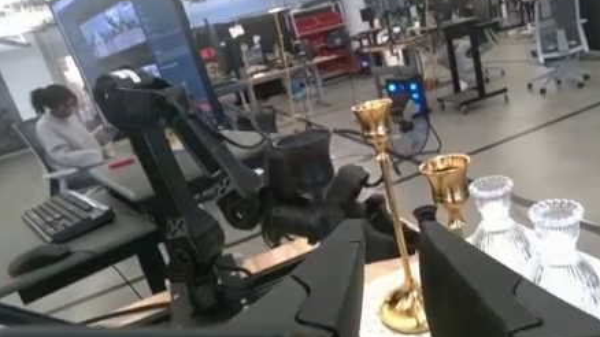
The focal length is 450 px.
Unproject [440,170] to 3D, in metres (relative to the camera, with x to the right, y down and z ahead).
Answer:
(0.089, 0.001, 0.275)

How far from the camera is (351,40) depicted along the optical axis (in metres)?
5.260

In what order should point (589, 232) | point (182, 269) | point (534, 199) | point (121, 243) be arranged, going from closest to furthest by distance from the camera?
1. point (182, 269)
2. point (121, 243)
3. point (589, 232)
4. point (534, 199)

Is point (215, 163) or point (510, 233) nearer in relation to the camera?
point (510, 233)

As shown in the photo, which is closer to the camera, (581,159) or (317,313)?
(317,313)

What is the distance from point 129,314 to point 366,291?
0.561 metres

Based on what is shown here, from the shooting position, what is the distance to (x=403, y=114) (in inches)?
154.74

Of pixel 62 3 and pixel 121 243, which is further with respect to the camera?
pixel 62 3

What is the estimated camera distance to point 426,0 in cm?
479.5

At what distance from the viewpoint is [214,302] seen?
0.747 meters

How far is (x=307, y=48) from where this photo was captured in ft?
17.298

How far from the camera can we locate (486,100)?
475.2cm

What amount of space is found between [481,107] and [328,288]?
4950mm

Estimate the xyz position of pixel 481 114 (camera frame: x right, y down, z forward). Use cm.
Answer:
(186.1, -55.4, 437.1)

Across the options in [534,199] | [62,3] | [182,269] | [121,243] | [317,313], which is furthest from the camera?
[534,199]

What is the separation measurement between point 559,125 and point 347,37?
2.662 metres

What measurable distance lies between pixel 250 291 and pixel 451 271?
2.418 feet

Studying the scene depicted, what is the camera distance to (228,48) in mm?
5125

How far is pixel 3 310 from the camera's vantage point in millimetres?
667

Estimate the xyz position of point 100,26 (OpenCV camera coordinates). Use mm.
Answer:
(-524, -377, 1234)

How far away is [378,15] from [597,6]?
258.5 centimetres

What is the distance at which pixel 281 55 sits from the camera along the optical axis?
5.193 meters
